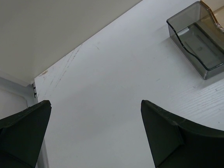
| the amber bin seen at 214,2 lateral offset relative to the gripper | 27.7 cm to the right |
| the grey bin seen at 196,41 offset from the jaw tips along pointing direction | 24.3 cm |
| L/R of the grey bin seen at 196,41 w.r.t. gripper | right |
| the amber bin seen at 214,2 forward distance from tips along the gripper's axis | 29.8 cm |
